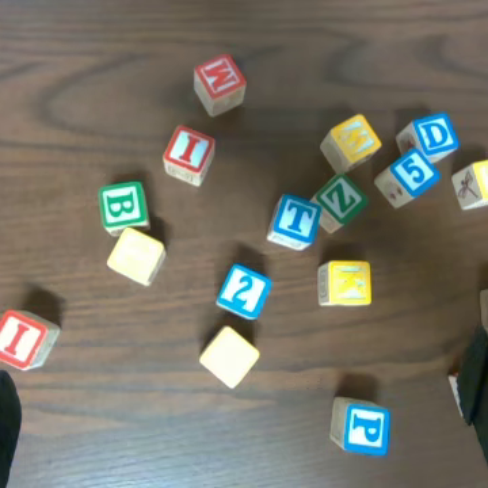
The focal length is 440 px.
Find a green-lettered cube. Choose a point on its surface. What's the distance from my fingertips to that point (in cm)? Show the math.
Where the fingertips would meet: at (230, 403), depth ≈ 9.5 cm
Green-lettered cube: at (122, 197), depth ≈ 30.9 cm
Ahead = object depth - fingertip depth = 30.9 - 9.5 = 21.4 cm
Right of the fingertips ≈ -7.6 cm
Down from the fingertips ≈ -6.6 cm
Distance = sqrt(ahead^2 + right^2 + down^2) = sqrt(21.4^2 + (-7.6)^2 + (-6.6)^2) = 23.6 cm
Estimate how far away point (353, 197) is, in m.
0.32
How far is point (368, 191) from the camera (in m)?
0.36
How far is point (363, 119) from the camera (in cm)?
33.6
